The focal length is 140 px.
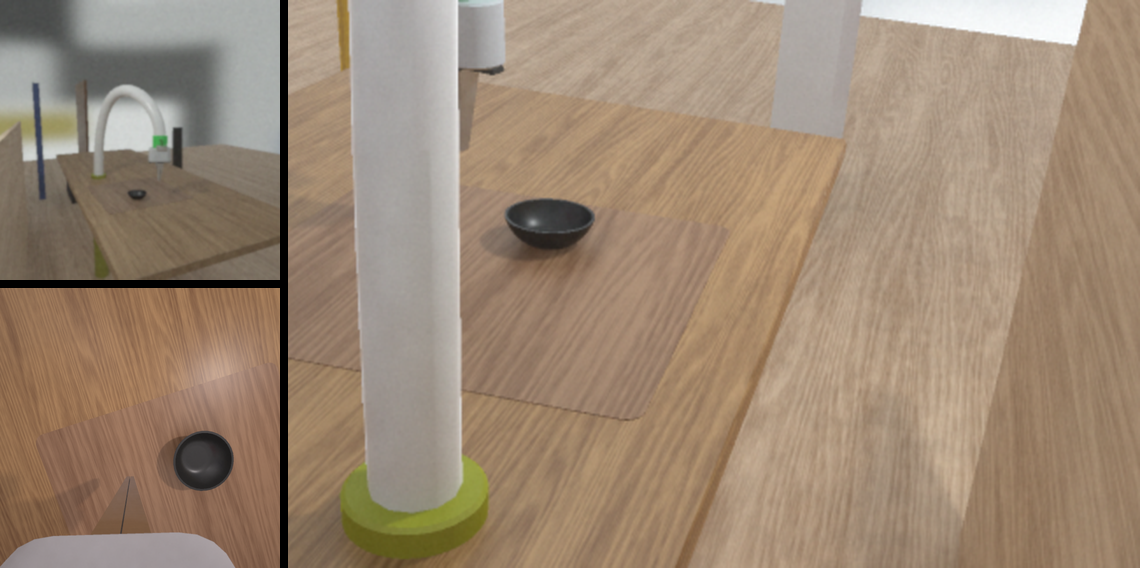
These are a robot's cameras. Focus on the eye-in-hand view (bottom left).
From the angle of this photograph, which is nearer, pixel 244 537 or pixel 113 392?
pixel 113 392

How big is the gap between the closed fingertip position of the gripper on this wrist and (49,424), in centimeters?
15.9

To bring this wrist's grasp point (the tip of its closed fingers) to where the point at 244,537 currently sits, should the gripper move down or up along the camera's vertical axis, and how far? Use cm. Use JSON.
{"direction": "down", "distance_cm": 13.2}

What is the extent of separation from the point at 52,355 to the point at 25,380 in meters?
0.056

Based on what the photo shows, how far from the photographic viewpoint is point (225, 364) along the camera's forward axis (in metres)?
0.222

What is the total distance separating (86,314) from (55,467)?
23.9 centimetres

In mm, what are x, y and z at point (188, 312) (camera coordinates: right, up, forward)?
(74, 177, 214)

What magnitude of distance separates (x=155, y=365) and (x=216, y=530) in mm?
297

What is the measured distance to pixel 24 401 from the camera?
8.49 inches

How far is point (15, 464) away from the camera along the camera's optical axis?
0.731ft

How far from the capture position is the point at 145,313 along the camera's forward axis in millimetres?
212

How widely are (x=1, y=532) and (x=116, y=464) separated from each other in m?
0.220

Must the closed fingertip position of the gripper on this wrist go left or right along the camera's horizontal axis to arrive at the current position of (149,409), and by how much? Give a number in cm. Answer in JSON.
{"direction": "right", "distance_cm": 2.6}

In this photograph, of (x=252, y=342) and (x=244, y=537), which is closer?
(x=252, y=342)

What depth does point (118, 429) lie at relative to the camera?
0.732ft

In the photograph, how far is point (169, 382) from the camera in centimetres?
22.1

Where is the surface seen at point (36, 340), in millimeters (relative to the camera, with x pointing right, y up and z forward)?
(-155, 130, 210)

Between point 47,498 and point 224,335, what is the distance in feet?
1.258

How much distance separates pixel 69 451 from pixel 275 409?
0.341m

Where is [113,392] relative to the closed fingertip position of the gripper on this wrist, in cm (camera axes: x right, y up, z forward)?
(-3.1, 11.5, 6.4)

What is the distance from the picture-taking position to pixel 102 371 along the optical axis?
0.710 feet

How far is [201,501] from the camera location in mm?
237

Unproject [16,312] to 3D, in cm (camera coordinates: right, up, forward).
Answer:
(-18.2, 17.0, 20.6)

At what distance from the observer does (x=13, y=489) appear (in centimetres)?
22.6
